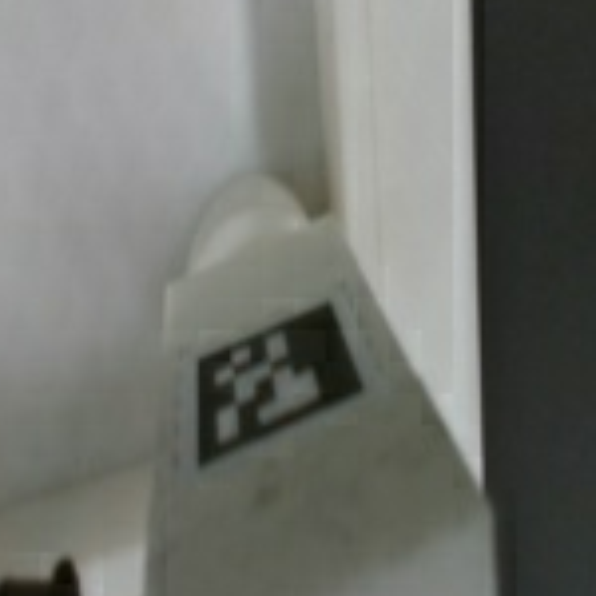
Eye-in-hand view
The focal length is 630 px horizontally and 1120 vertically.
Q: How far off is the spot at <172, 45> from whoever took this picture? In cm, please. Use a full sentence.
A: In this image, the depth of the spot at <172, 45> is roughly 14.3 centimeters.
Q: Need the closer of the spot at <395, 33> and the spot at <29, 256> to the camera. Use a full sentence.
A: For the spot at <395, 33> versus the spot at <29, 256>, closer to the camera is the spot at <395, 33>.
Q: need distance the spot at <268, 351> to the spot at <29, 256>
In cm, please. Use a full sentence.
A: The estimated distance from the spot at <29, 256> to the spot at <268, 351> is 8.0 centimeters.
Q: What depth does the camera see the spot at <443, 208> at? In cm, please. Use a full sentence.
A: Relative to the camera, the spot at <443, 208> sits at a depth of 13.1 centimeters.
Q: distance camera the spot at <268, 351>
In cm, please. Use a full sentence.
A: In camera coordinates, the spot at <268, 351> has a depth of 9.1 centimeters.
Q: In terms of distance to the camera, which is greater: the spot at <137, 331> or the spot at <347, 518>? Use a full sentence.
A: Seen from the camera, of the spot at <137, 331> and the spot at <347, 518> the further one is the spot at <137, 331>.
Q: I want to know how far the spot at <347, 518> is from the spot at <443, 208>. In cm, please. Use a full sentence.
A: Between the spot at <347, 518> and the spot at <443, 208>, the distance is 7.2 centimeters.
